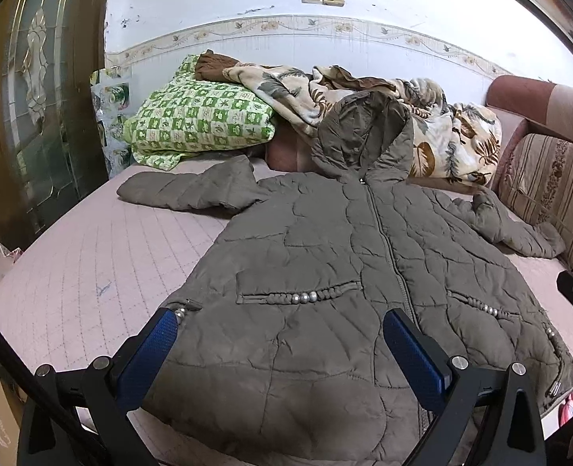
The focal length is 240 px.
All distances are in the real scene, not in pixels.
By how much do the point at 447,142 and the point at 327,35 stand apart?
62.1 centimetres

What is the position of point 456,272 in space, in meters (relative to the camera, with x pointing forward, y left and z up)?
(0.292, -0.248, -0.056)

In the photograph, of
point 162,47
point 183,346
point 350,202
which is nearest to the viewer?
point 183,346

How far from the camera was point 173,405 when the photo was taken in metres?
0.144

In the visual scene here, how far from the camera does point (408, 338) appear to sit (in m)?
0.083

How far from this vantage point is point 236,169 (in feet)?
1.562

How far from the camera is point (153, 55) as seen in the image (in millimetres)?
796

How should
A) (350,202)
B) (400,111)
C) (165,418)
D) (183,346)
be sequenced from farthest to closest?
(400,111) > (350,202) > (183,346) > (165,418)

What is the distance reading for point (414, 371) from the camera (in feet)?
0.239

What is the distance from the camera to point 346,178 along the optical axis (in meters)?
0.560

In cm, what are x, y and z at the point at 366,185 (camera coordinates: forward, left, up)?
(56.0, -19.2, 11.4)

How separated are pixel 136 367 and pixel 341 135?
628mm

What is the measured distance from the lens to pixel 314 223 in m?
0.388

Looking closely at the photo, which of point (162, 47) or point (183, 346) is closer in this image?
point (183, 346)

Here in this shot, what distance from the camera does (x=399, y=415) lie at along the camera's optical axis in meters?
0.142

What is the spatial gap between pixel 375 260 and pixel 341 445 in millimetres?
238

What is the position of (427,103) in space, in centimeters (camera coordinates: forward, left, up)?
(72.5, -53.9, 49.4)

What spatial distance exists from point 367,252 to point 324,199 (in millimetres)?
173

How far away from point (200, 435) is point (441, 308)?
0.902 feet

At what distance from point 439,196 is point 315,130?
0.376 metres

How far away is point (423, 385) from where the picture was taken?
65mm

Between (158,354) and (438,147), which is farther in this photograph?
(438,147)

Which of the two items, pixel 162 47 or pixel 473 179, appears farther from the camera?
pixel 162 47
